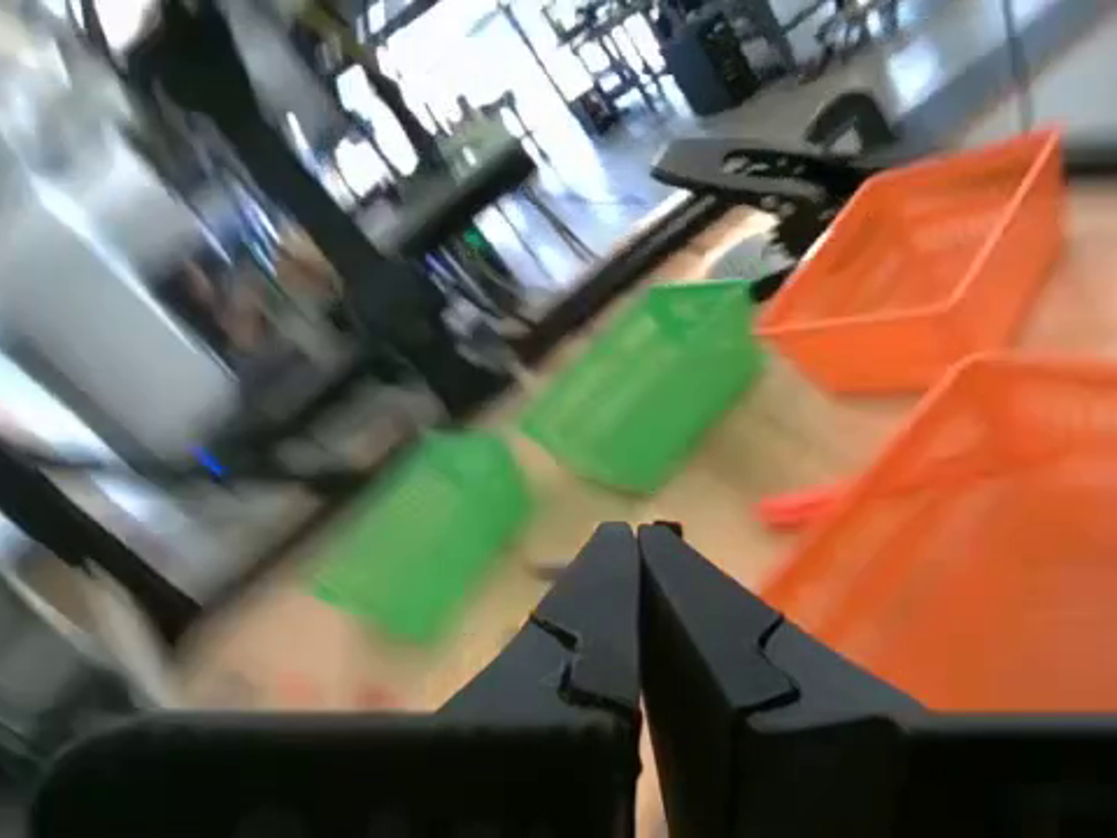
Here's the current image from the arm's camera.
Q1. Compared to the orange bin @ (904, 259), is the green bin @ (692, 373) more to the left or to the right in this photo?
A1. left

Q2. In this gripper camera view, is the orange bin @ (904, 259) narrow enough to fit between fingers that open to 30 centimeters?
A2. yes

